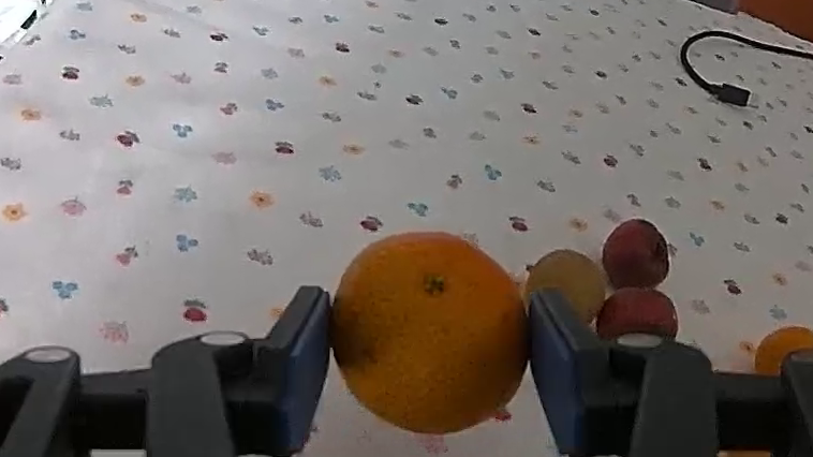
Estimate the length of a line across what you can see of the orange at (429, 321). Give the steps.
Physical size: about 3.6 cm
Edge pixels: (429, 233), (429, 433)
Size in pixels = 433 - 233 = 200 px
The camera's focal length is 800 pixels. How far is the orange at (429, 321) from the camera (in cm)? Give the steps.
Depth = focal length * physical size / size in pixels = 800 * 3.6 / 200 = 14.4 cm
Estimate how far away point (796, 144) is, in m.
0.415
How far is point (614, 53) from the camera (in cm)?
44.6
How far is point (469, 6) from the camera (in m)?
0.442
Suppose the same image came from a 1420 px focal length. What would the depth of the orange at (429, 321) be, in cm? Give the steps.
Depth = focal length * physical size / size in pixels = 1420 * 3.6 / 200 = 25.6 cm
